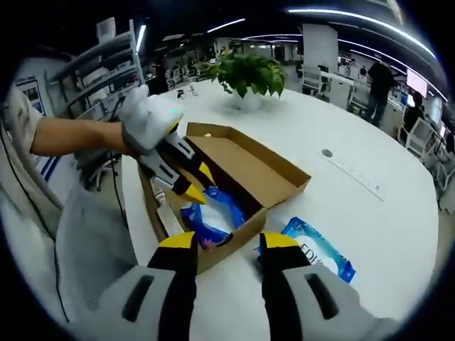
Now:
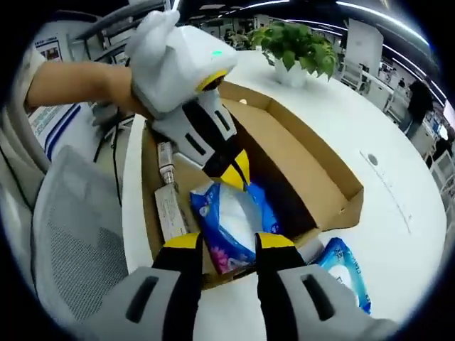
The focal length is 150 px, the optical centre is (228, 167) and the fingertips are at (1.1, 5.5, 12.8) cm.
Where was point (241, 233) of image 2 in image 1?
[218, 226]
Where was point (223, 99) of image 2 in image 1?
[190, 136]
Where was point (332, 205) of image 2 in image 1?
[280, 194]
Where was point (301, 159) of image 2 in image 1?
[255, 169]
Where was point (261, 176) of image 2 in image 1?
[225, 186]
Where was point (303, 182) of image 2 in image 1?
[253, 183]
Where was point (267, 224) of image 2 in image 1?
[236, 216]
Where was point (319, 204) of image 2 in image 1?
[266, 194]
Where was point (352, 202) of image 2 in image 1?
[299, 188]
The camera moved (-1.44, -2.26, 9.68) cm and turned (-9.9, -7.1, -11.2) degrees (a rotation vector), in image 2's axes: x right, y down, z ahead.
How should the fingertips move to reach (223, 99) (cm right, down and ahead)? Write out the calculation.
In image 1: (190, 136)
Lens distortion: small
With the camera's turn undone = (190, 136) rotated by (9.9, 7.1, 11.2) degrees = (217, 103)
Disparity in x = 217 − 223 = -6 px, too small to triangulate
Depth ≈ 28.5 cm
Right of the camera ≈ -0.9 cm
Down from the camera ≈ -14.0 cm
From the fingertips = (right, down, depth) − fingertips = (-0.9, -14.0, 28.5) − (1.1, 5.5, 12.8) = (-2.0, -19.5, 15.7) cm
Would the fingertips close on that exact spot? no
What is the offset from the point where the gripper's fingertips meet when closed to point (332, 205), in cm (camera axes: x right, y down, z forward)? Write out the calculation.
In image 1: (280, 194)
Lens distortion: too large to triangulate
Depth ≈ 16.0 cm
Right of the camera ≈ 13.9 cm
Down from the camera ≈ 5.0 cm
From the fingertips = (right, down, depth) − fingertips = (13.9, 5.0, 16.0) − (1.1, 5.5, 12.8) = (12.8, -0.5, 3.2) cm
Would the fingertips close on that exact spot? no
